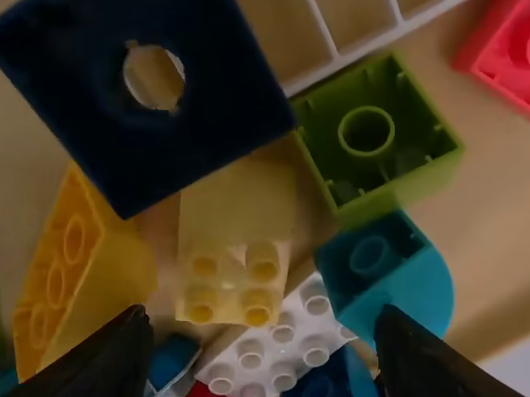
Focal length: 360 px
In this photo, the way the green block seen at [379, 149] must go, left or right, to reach the red block seen at [505, 53] is right.
In image terms, the vertical direction the green block seen at [379, 149] must move to reach the red block seen at [505, 53] is up.
